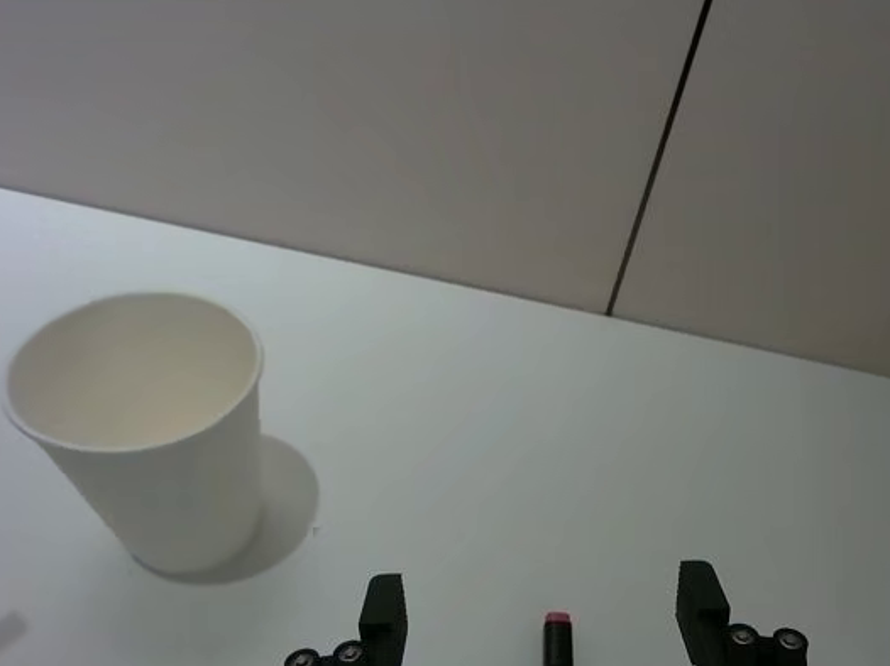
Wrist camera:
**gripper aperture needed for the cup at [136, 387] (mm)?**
120 millimeters

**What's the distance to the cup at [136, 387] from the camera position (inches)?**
11.8 inches

